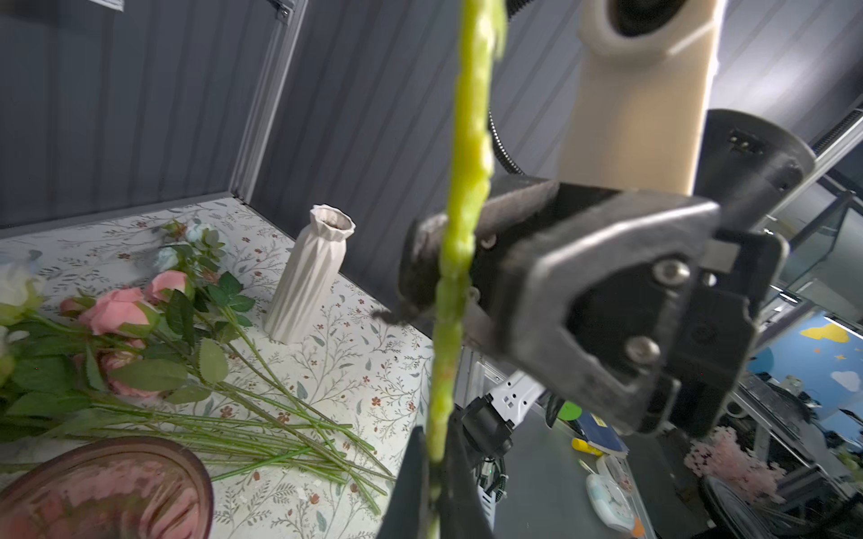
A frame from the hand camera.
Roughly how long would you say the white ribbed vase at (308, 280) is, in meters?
roughly 0.249 m
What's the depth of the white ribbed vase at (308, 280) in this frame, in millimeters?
roughly 490 mm
